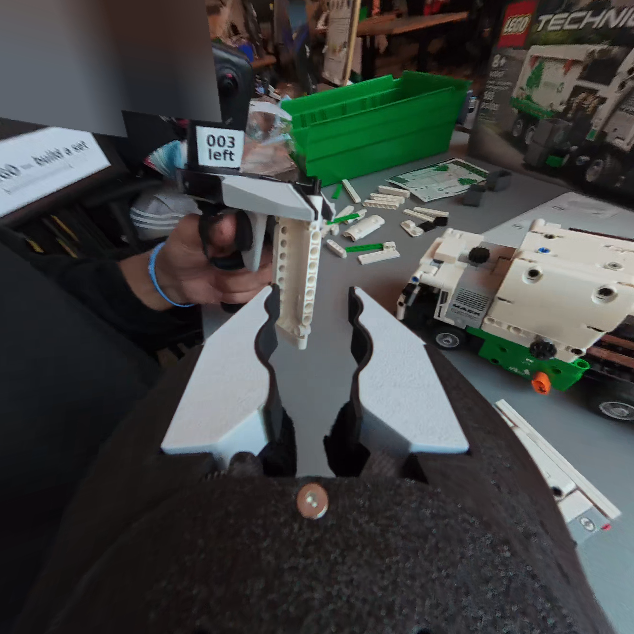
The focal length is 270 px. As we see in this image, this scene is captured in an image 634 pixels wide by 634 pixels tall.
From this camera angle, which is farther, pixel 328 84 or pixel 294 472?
pixel 328 84

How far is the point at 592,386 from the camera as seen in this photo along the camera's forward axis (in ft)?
0.623

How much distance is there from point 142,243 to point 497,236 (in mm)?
1063

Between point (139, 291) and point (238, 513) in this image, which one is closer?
point (238, 513)

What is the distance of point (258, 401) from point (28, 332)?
0.763 feet

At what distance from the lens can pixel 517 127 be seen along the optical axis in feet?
1.304

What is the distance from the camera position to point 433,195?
40.3cm

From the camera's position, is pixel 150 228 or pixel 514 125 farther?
pixel 150 228

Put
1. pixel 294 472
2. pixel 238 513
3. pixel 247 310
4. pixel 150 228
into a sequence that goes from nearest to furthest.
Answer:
pixel 238 513
pixel 247 310
pixel 294 472
pixel 150 228

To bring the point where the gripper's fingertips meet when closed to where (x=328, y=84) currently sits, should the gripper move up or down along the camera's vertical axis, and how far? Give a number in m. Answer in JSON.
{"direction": "up", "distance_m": 1.243}

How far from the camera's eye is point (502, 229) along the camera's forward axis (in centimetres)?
32.5

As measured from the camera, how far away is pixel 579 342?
0.519 feet

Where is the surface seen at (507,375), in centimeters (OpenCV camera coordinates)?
(15.4, 4.7, 21.5)

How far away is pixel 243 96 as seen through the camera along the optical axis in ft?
0.692

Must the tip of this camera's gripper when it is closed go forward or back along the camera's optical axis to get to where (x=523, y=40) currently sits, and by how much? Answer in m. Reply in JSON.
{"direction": "forward", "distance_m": 0.199}

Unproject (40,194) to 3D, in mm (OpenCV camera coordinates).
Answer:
(-392, -173, 377)

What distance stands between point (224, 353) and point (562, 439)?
230 millimetres

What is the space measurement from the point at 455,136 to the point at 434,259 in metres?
0.521

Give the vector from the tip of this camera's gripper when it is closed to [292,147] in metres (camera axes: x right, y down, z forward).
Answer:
(-0.043, -0.286, 0.320)

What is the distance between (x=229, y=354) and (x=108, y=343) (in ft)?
0.786

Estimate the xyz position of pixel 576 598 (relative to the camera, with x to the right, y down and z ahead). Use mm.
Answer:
(41, 44, 42)

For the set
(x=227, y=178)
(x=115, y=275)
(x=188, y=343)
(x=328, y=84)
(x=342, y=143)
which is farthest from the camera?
(x=328, y=84)

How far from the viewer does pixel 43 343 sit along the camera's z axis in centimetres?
20.3

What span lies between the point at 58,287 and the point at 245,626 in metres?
0.325

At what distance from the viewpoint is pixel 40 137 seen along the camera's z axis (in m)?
0.375

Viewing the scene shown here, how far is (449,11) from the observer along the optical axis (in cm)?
383.1

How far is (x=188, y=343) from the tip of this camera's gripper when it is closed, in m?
0.303
